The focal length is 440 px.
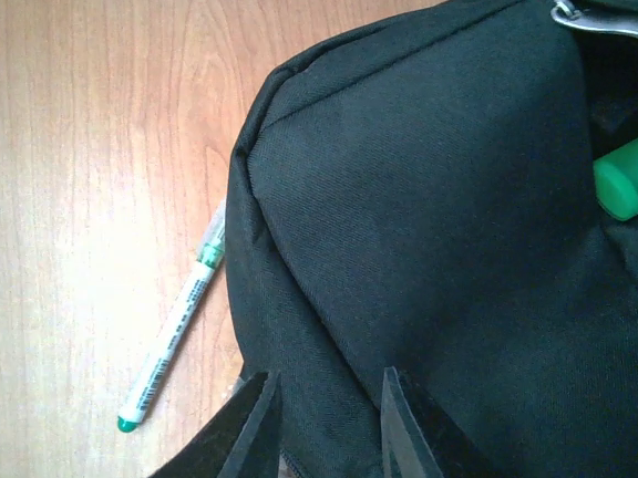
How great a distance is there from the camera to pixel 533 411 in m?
0.146

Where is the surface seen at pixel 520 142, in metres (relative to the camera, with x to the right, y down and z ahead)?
(0.067, -0.032, 0.142)

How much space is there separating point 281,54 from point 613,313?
223 mm

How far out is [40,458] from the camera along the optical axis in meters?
0.222

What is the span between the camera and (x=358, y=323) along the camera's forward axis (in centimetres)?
14.1

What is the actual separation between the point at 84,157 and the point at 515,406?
25.1 centimetres

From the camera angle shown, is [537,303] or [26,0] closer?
[537,303]

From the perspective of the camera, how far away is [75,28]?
266 mm

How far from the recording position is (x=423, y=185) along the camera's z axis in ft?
0.450

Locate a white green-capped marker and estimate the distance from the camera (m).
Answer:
[177,329], 0.227 m

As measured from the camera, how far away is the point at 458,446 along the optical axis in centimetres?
6.0

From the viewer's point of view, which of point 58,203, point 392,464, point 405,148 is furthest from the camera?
point 58,203

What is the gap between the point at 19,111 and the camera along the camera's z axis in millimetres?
255

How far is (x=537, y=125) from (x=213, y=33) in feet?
0.679

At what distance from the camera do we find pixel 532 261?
15.2 centimetres

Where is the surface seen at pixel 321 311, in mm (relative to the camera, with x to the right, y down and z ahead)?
(1, 23, 140)

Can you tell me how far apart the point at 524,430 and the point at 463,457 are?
10.8 cm

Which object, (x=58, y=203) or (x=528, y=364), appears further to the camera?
(x=58, y=203)
